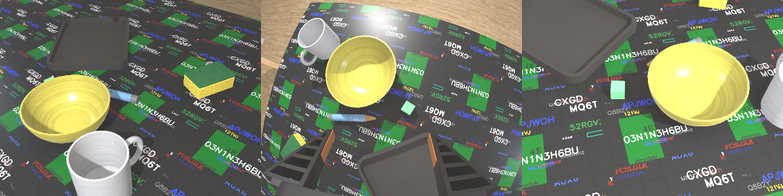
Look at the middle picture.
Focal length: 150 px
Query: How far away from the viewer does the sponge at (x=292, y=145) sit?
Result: Approximately 35 centimetres.
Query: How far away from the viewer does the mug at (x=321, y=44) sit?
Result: Approximately 33 centimetres.
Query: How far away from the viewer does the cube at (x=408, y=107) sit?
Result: Approximately 33 centimetres.
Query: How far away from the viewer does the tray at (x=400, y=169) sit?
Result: Approximately 34 centimetres.
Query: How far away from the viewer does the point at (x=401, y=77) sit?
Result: Approximately 37 centimetres.
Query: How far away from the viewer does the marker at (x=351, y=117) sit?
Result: Approximately 36 centimetres.
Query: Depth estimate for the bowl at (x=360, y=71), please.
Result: Approximately 38 centimetres.
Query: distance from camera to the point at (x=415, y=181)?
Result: Approximately 33 centimetres.
